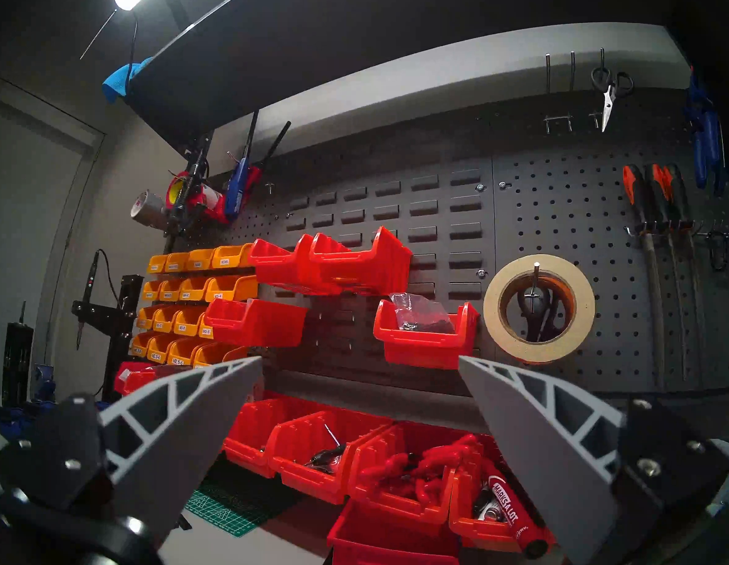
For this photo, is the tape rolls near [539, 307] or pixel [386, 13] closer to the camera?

The tape rolls near [539, 307]

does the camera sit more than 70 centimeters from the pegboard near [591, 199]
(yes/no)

No

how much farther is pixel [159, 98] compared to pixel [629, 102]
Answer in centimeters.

About 35.4 centimeters

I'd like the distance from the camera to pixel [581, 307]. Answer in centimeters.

About 27.5 centimeters

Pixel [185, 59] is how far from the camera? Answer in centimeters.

About 63.4 centimeters

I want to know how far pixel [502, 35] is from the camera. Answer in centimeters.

About 66.7 centimeters

